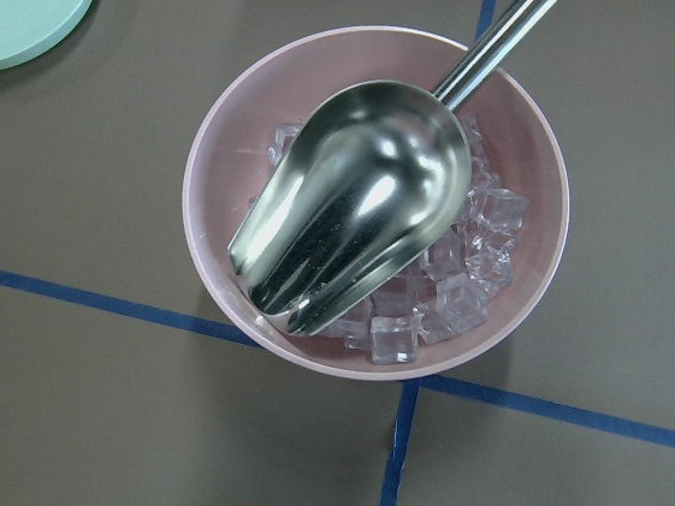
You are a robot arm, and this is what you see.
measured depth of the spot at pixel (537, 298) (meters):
0.268
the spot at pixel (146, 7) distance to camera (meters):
0.448
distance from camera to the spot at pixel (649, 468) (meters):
0.331
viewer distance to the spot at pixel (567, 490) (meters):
0.328
